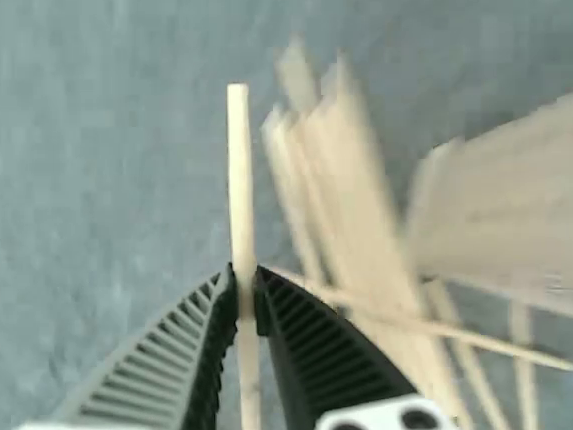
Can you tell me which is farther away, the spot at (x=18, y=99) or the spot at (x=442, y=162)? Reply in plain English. That's the spot at (x=442, y=162).
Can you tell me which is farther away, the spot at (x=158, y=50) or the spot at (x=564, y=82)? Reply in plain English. That's the spot at (x=564, y=82).
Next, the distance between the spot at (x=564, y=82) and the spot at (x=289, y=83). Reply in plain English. It comes to 159 mm.
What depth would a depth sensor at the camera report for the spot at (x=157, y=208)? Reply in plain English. About 218 mm.
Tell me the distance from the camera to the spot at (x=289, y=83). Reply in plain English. Roughly 229 mm from the viewpoint.
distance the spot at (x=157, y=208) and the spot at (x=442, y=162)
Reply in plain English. Looks like 149 mm.
